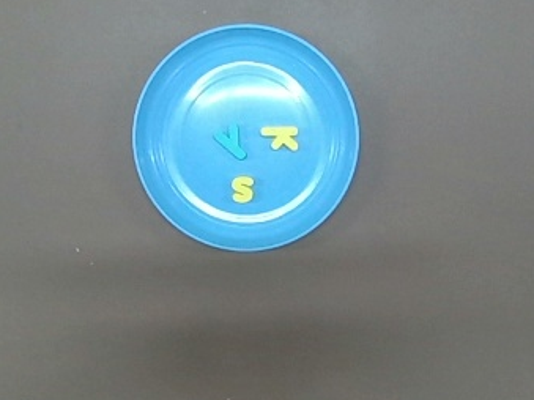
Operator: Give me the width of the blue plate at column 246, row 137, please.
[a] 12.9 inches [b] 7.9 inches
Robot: b
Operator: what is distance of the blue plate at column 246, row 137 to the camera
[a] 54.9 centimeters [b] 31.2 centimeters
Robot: a
